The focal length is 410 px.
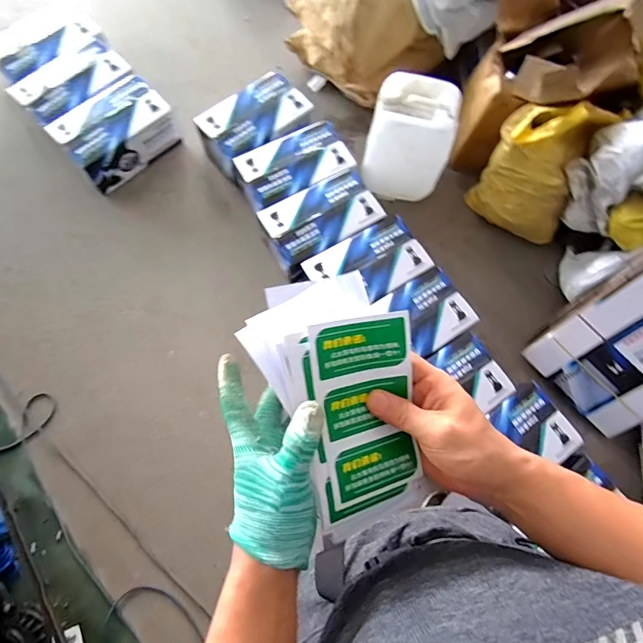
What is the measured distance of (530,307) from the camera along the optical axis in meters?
1.495

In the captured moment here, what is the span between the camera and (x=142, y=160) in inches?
63.15

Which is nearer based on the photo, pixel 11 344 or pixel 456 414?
pixel 456 414

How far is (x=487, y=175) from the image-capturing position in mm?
1491

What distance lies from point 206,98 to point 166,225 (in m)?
0.573

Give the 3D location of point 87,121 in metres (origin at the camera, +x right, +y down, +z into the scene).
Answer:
(-0.860, -0.733, 1.523)

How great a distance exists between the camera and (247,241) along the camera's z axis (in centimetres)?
158.4

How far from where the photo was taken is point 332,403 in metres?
0.357

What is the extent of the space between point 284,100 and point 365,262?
0.707 m

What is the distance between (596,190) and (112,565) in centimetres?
189.5

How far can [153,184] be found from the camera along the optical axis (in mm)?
1662

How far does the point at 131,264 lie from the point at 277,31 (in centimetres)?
124.4

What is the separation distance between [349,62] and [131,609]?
6.403 feet

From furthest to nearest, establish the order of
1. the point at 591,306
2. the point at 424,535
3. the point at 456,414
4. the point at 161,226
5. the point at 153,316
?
1. the point at 161,226
2. the point at 153,316
3. the point at 591,306
4. the point at 424,535
5. the point at 456,414

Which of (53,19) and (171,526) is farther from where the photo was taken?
(53,19)

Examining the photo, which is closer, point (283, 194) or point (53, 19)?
point (283, 194)

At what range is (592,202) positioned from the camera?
1322mm

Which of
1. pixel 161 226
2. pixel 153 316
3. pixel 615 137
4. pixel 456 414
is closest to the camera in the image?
pixel 456 414

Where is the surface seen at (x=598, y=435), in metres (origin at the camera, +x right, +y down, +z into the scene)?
(0.934, 0.385, 1.398)

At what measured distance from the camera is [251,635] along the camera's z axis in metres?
0.297

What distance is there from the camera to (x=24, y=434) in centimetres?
133.3

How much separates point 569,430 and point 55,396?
64.96 inches

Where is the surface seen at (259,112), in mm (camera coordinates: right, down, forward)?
(-224, -760, 1509)
